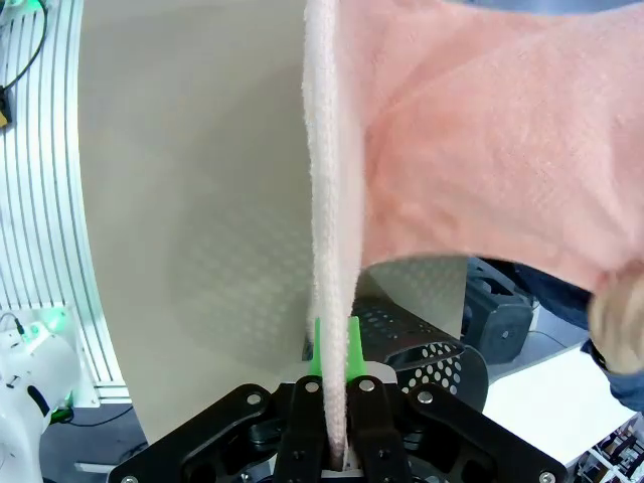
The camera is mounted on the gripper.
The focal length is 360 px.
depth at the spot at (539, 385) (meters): 0.76
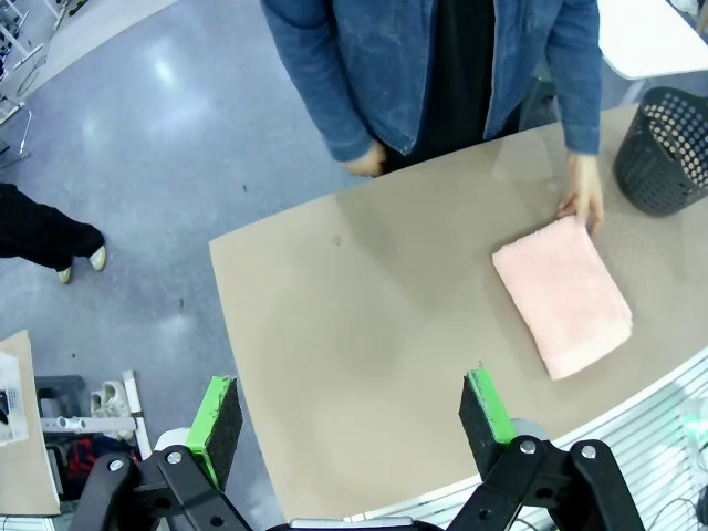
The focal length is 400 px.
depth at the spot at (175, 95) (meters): 2.16
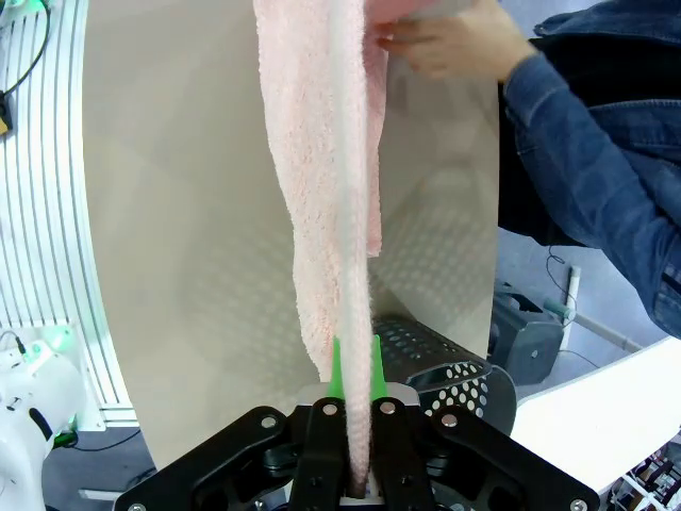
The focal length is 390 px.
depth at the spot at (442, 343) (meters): 0.42
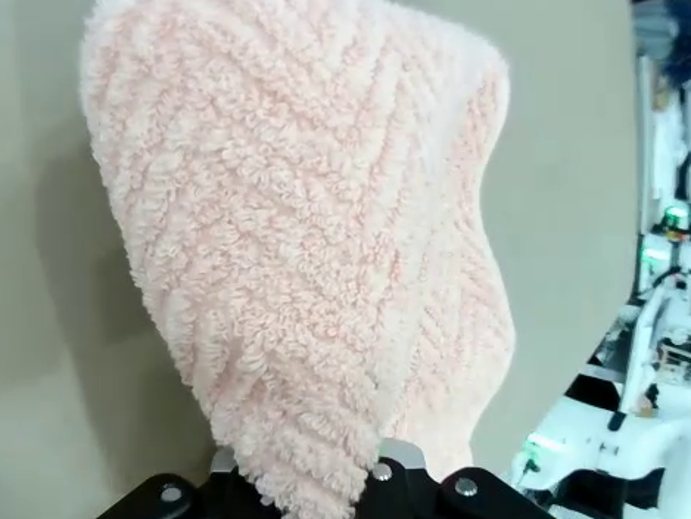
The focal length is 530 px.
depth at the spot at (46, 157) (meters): 0.14
